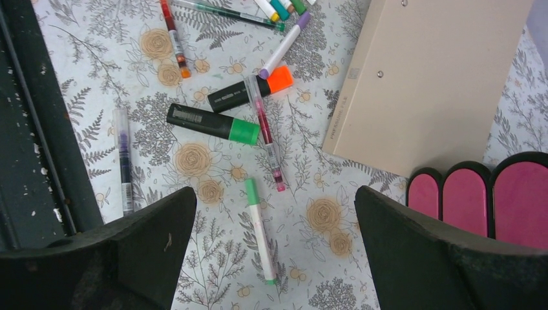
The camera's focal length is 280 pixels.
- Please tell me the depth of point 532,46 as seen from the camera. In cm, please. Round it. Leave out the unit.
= 47
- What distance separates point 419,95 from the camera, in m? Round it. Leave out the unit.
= 0.36
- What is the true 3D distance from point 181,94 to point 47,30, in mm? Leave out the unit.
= 160
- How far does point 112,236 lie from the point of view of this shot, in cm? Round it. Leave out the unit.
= 8
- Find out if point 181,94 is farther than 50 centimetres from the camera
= no
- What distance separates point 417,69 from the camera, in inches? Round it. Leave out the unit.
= 14
